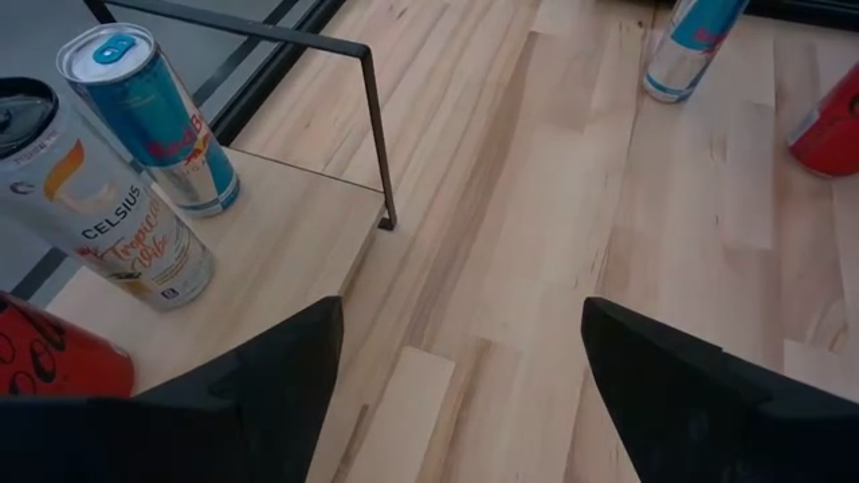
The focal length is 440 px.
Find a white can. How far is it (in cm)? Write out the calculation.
Location: (75, 195)
Edge pixels: (47, 241), (123, 161)
Apparent span = √((123 − 47)² + (241 − 161)²) = 110 px
Actual span ≈ 5.5 cm
Distance = focal length × actual span ÷ apparent span = 440 × 5.5 ÷ 110 = 22.0 cm
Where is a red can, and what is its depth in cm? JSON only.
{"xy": [61, 361], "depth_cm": 22.3}
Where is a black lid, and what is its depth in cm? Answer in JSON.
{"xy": [28, 95], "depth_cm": 19.7}
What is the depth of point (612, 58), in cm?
50.6
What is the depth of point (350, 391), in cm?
32.2
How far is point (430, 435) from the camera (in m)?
0.30
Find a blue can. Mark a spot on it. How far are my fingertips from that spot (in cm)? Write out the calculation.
Where the fingertips would meet: pixel (472, 321), depth ≈ 11.0 cm
Blue can: pixel (112, 62), depth ≈ 24.2 cm
Ahead = object depth − fingertip depth = 24.2 − 11.0 = 13.2 cm
Right of the fingertips ≈ -19.1 cm
Down from the fingertips ≈ -12.2 cm
Total distance = √(ahead² + right² + down²) = √(13.2² + (-19.1)² + (-12.2)²) = 26.2 cm
